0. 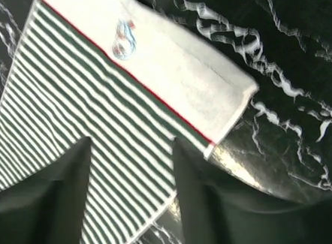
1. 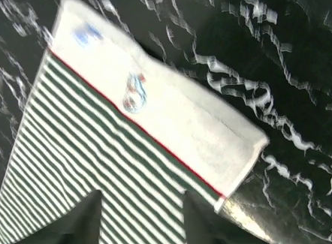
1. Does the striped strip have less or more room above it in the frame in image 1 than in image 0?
More
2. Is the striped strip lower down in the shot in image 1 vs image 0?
Yes
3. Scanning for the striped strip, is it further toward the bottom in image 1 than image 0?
Yes
